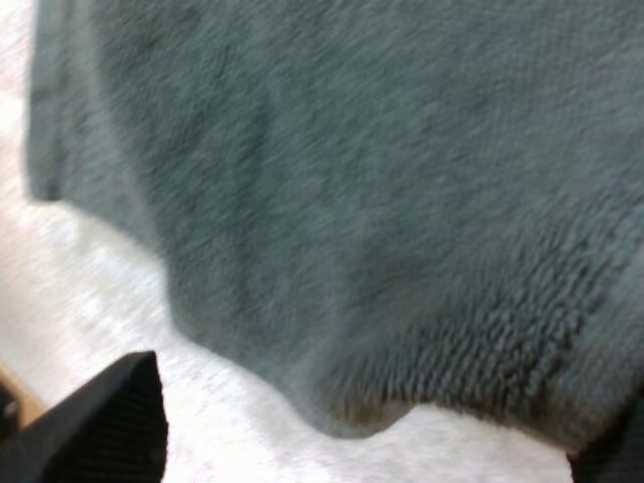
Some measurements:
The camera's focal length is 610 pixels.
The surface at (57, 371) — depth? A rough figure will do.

Its depth is about 35 cm.

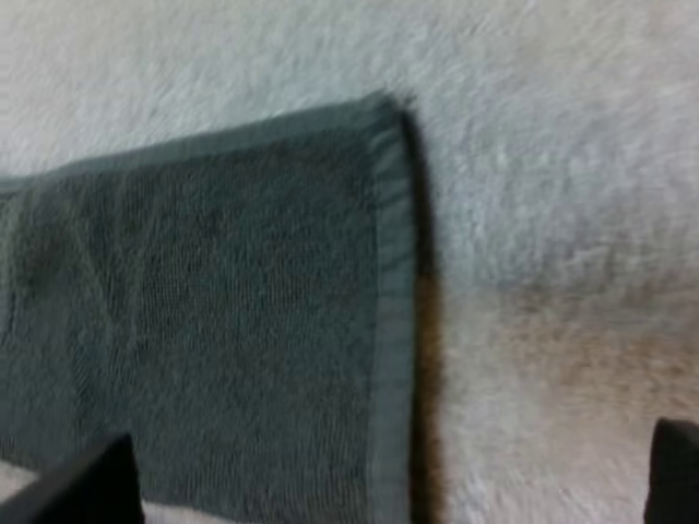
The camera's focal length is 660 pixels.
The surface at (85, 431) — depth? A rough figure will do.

Its depth is about 31 cm.

